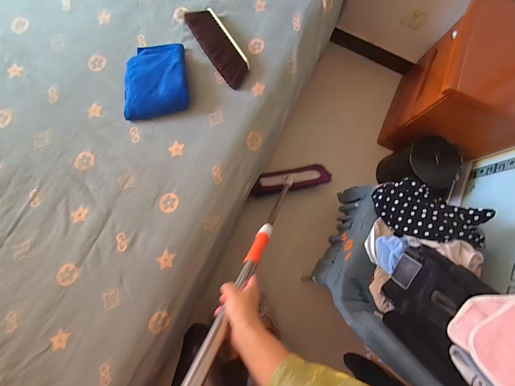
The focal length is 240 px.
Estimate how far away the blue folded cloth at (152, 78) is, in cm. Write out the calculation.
Edges: (156, 45), (156, 118)
Real size across the line of sight ≈ 22.7 cm
Size in the image = 118 − 45 = 73 px
Distance from the camera = focal length × real size / size in the image = 240 × 22.7 / 73 = 74.6 cm
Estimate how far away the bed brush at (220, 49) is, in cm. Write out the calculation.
Edges: (189, 11), (241, 86)
Real size across the line of sight ≈ 29.8 cm
Size in the image = √((241 − 189)² + (86 − 11)²) = 91 px
Distance from the camera = focal length × real size / size in the image = 240 × 29.8 / 91 = 78.6 cm
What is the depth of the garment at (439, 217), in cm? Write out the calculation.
Edges: (371, 194), (484, 238)
Real size across the line of sight ≈ 36.6 cm
Size in the image = √((484 − 371)² + (238 − 194)²) = 121 px
Distance from the camera = focal length × real size / size in the image = 240 × 36.6 / 121 = 72.6 cm
